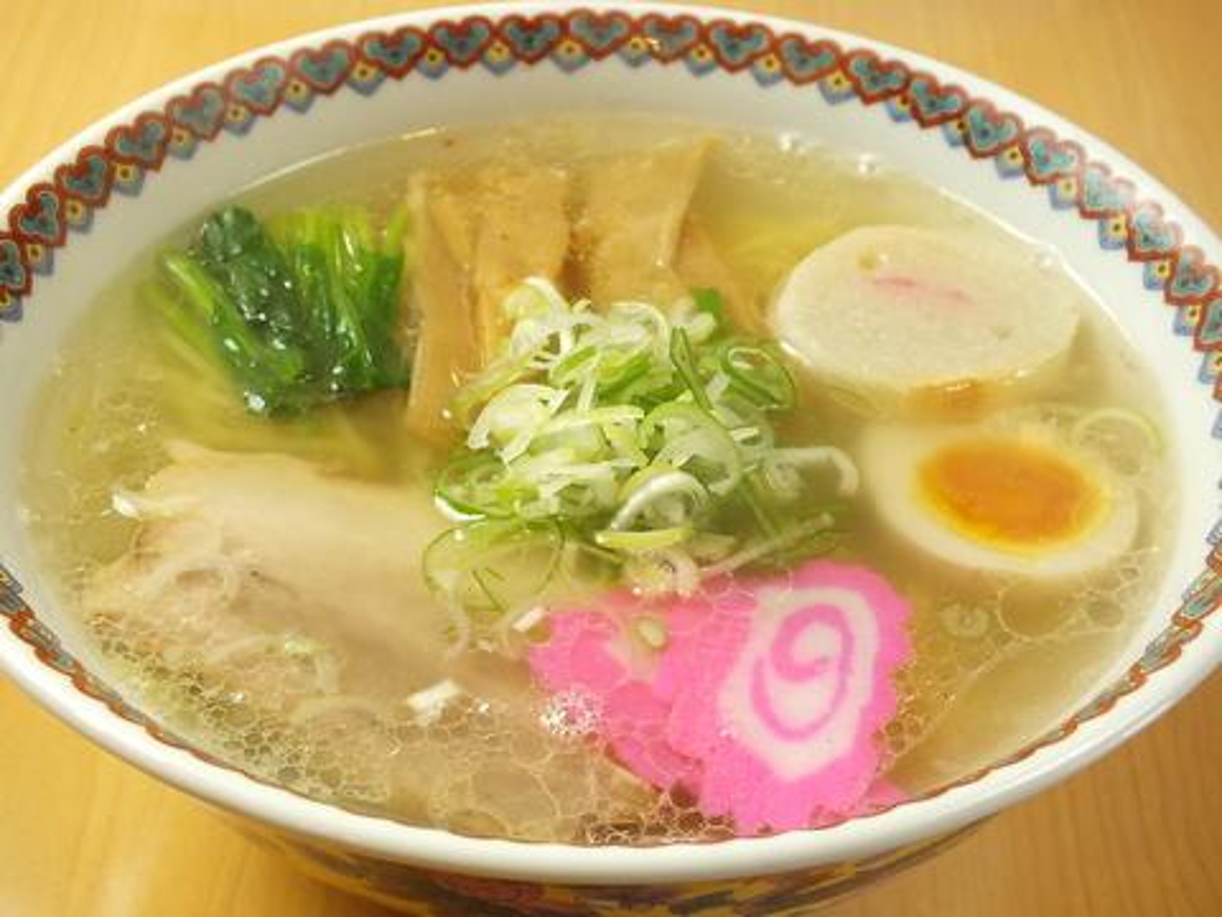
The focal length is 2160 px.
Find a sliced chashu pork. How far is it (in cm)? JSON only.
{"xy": [357, 610], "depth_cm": 33.0}
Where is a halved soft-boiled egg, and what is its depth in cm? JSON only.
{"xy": [999, 497], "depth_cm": 35.0}
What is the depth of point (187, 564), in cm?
33.2
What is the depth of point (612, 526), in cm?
33.6
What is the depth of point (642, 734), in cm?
31.6
